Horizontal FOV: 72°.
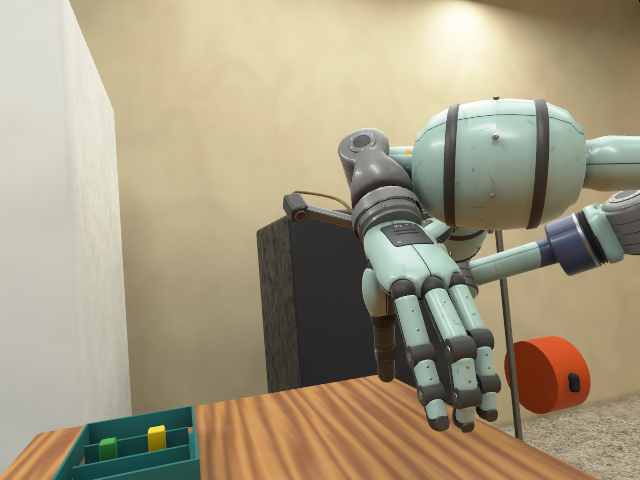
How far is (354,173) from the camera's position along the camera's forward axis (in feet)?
1.349

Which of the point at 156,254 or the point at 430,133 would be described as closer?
the point at 430,133

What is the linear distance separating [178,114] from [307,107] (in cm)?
70.2

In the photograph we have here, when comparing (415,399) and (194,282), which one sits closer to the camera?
(415,399)

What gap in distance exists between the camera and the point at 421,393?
0.287 meters

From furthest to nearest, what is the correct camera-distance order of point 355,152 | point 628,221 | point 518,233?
point 518,233 → point 628,221 → point 355,152

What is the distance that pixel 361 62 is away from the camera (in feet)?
8.557

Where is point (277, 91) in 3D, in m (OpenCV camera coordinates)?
(-0.236, -0.824, 2.437)

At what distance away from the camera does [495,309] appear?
2775mm

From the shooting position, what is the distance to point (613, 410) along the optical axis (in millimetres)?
2853

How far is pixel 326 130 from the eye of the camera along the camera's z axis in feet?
8.236

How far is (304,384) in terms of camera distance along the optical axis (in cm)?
132.6

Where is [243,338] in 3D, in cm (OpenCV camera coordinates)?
(-39.8, 51.3, 228.8)

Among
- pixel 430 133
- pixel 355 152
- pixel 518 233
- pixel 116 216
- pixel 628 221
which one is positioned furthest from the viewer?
pixel 518 233

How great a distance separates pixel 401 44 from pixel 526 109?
2.597 m

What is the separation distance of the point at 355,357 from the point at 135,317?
126.4cm

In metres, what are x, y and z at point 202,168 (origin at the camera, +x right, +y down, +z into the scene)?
(-0.611, -0.372, 2.285)

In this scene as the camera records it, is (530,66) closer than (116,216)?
No

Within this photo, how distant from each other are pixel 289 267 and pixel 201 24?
1650mm

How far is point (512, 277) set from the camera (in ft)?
9.291

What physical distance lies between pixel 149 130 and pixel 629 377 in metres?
3.492

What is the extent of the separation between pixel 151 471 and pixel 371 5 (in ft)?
9.109

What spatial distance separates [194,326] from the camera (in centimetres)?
221.8
